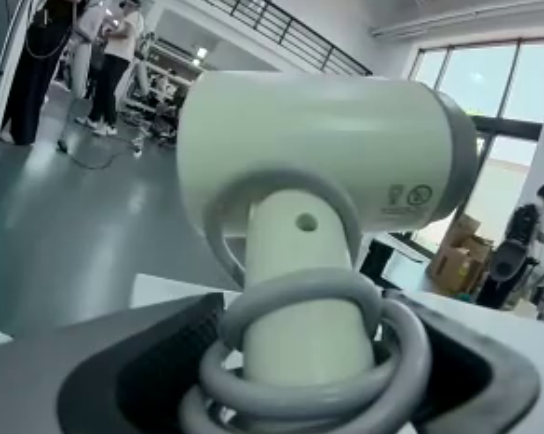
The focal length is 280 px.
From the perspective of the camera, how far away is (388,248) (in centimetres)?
46.0

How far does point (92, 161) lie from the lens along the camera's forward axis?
2.017 meters

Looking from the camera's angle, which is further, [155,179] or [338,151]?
[155,179]

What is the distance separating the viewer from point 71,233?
1.133 metres

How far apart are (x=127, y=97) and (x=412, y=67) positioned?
20.213ft

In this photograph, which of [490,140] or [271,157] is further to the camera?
[490,140]

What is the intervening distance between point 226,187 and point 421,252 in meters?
5.264

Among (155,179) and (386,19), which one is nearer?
(155,179)

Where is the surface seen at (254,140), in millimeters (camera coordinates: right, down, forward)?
(-7, -27, 99)

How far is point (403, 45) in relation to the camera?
5418mm

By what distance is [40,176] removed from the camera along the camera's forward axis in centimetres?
137.0

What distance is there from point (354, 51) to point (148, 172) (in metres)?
6.133

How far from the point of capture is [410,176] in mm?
102

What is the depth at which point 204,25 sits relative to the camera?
183.75 inches

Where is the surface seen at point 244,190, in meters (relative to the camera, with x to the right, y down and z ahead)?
(-0.010, -0.009, 0.103)

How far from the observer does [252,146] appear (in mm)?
99

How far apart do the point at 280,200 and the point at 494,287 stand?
3.590 metres
